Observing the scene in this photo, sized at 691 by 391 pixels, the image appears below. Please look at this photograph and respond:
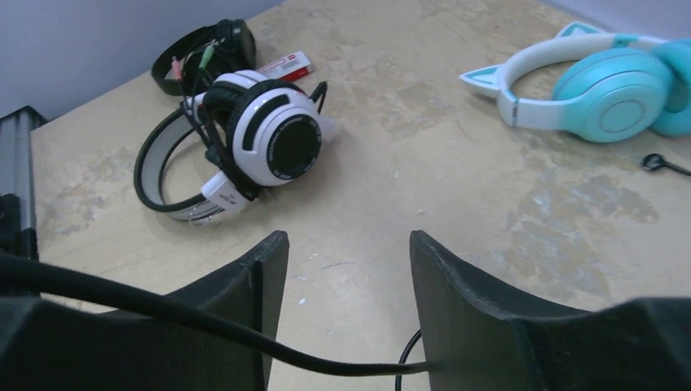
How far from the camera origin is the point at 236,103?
333 millimetres

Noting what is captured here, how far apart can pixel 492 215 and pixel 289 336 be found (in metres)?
0.210

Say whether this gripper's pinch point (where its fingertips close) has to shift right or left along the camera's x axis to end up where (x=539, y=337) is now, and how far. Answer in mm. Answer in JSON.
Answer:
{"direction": "right", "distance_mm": 27}

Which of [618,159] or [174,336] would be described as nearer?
[174,336]

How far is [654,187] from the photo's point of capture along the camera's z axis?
0.310m

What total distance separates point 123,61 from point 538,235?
0.658m

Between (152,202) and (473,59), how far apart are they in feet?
1.337

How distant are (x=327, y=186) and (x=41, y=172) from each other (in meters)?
0.413

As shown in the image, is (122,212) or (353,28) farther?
(353,28)

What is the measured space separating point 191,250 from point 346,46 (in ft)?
1.125

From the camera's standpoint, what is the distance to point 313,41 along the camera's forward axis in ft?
1.720

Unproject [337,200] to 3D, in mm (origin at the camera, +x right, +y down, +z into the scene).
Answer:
(-15, -1, 364)

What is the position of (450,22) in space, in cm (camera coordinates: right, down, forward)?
(13.7, -25.0, 49.0)

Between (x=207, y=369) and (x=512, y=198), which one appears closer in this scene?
(x=207, y=369)

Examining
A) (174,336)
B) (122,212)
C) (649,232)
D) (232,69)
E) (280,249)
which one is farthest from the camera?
(232,69)

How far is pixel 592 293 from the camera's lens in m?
0.274

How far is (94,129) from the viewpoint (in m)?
0.505

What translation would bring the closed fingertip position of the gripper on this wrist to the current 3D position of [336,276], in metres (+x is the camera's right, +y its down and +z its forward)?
(-0.012, 0.053, 0.171)

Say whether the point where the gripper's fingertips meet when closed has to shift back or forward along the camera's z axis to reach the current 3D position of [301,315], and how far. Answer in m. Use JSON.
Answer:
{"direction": "forward", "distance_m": 0.157}

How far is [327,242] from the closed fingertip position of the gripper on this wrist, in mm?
194

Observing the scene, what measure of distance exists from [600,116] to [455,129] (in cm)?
13.2

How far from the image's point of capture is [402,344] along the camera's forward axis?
0.919ft

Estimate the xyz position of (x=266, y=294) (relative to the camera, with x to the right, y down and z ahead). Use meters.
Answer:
(-0.026, 0.029, 0.109)

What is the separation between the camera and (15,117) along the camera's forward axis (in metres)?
0.554

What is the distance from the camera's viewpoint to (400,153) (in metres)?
0.382

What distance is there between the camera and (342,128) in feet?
1.371

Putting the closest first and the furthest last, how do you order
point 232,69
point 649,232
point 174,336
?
point 174,336 < point 649,232 < point 232,69
